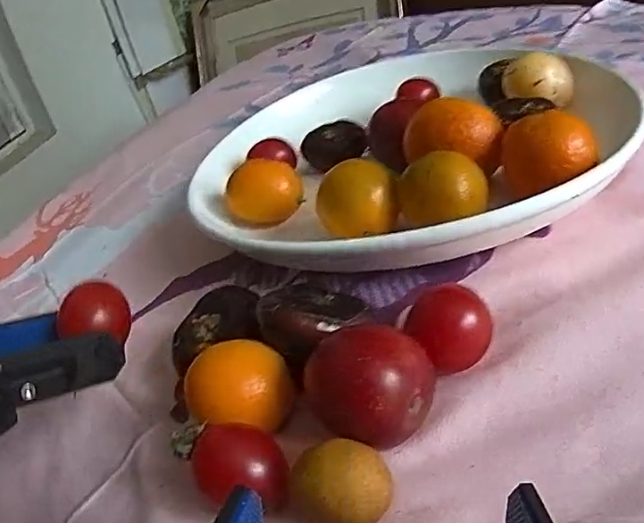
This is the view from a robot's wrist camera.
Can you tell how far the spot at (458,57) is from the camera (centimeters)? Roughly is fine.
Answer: 38 cm
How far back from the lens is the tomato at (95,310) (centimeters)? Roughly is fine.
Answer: 18 cm
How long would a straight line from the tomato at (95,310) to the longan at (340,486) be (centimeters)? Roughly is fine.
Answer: 11 cm
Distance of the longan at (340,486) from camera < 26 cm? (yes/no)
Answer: yes
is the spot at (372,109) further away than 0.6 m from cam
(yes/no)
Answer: no
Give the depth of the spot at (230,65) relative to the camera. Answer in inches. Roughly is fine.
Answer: 60 in
